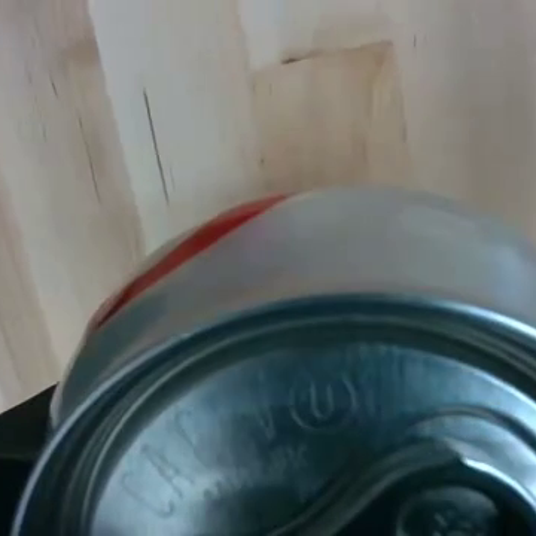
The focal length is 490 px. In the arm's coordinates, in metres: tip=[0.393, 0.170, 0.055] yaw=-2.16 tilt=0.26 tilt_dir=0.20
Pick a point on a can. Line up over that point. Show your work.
Can: pixel (353, 372)
Where the gripper would land: (332, 346)
Gap right in the picture ≈ 0.007 m
Gap up in the picture ≈ 0.017 m (measured parallel to the ground, though from here the point appears below the landing spot)
Picture right, in the arm's axes = (cos(yaw), sin(yaw)) = (cos(-2.16), sin(-2.16)) = (-0.556, -0.831)
Picture up, in the arm's axes = (-sin(yaw), cos(yaw)) = (0.831, -0.556)
Move = gap right × picture right + gap up × picture up = 0.007 × (-0.556, -0.831) + 0.017 × (0.831, -0.556) = (0.010, -0.015) m
Goal = tip + move = (0.393, 0.170) + (0.010, -0.015) = (0.403, 0.155) m
Length of the move = √(0.010² + (-0.015)²) = 0.018 m
Already lined up (within 0.02 m)? 0.018 < 0.02, so yes
